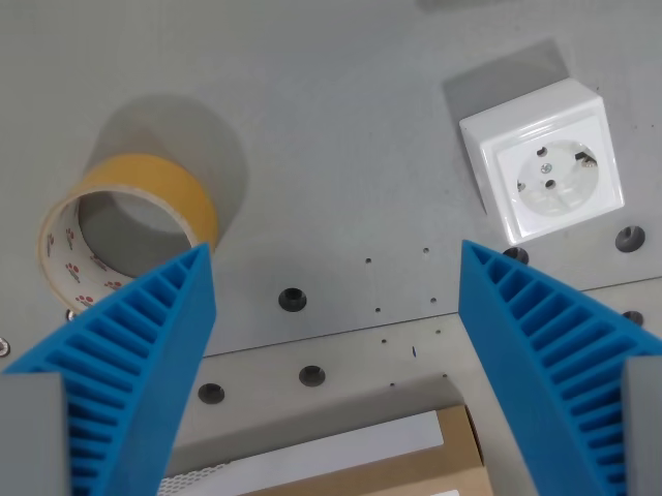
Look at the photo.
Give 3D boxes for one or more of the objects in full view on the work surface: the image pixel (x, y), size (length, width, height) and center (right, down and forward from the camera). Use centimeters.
- white power socket: [542, 160]; [6.4, 6.0, 5.1]; [10.8, -4.7, 33.3] cm
- yellow tape roll: [72, 272]; [8.9, 6.8, 4.9]; [-11.3, -1.2, 34.7] cm

